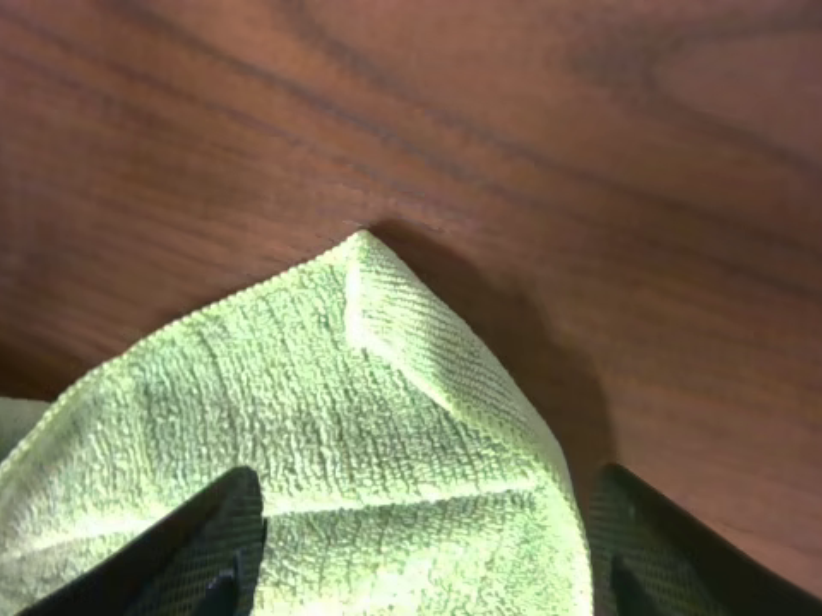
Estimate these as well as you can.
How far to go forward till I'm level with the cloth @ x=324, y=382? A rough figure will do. 0.06 metres
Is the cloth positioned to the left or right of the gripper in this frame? Left
